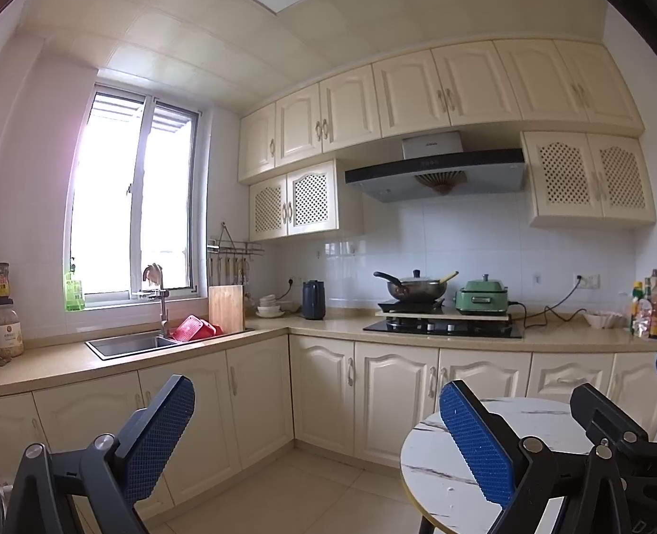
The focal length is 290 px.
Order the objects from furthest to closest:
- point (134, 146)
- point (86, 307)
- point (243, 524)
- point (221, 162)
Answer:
point (221, 162), point (134, 146), point (86, 307), point (243, 524)

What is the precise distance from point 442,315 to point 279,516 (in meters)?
1.178

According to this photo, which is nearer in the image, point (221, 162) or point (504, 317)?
point (504, 317)

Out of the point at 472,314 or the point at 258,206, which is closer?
the point at 472,314

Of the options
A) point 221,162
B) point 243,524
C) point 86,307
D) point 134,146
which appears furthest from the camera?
point 221,162

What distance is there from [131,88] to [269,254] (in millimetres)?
1686

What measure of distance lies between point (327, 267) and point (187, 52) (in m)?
1.829

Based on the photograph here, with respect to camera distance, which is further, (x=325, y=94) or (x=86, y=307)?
(x=325, y=94)

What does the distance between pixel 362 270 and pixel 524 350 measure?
1.224 meters

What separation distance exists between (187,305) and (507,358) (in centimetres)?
166.0

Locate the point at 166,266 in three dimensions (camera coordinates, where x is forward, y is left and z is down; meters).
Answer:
(1.715, 1.006, -0.018)

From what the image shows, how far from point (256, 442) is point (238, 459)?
14.5cm

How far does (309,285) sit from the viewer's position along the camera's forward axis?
1.867 m

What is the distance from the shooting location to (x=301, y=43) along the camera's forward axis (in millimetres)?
1552

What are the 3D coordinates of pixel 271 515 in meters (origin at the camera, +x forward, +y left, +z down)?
(1.014, 0.241, 1.103)

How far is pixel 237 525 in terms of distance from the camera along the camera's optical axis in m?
0.914

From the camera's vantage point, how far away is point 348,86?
1.747 metres

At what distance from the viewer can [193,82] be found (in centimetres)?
179.4

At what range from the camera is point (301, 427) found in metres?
1.593

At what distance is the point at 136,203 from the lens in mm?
1552

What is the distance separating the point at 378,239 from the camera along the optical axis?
2024 mm

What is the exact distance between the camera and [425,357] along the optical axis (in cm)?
126.4

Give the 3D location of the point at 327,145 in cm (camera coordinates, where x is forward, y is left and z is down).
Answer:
(179.6, 0.0, -75.9)
